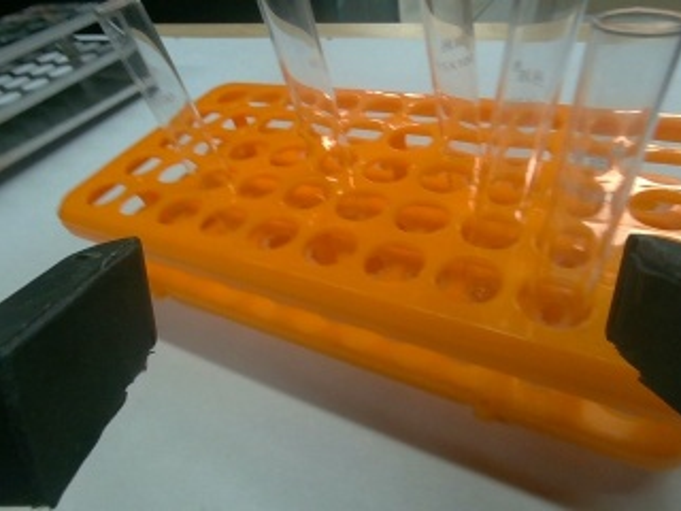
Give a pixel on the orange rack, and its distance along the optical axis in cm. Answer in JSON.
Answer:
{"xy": [407, 245], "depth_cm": 14.2}

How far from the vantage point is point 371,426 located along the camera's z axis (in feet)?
0.501

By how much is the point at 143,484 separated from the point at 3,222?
0.223 metres

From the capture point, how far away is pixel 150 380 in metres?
0.182

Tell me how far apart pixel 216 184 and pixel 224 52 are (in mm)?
322

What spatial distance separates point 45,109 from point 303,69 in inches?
11.27

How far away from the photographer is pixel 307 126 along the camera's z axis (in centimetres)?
16.9

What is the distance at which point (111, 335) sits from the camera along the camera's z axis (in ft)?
0.249

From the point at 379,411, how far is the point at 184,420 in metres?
0.071

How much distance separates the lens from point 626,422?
0.115 meters

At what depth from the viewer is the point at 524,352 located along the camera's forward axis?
0.111 metres

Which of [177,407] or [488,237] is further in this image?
[177,407]

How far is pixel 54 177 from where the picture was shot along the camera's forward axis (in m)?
0.323

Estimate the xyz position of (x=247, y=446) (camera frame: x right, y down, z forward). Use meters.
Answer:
(-0.031, 0.064, 0.155)

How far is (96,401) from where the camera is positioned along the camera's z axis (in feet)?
0.237

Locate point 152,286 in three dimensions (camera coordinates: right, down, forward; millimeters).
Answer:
(-78, 13, 191)

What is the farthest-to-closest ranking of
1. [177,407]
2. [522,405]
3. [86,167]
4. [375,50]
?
[375,50] > [86,167] > [177,407] > [522,405]
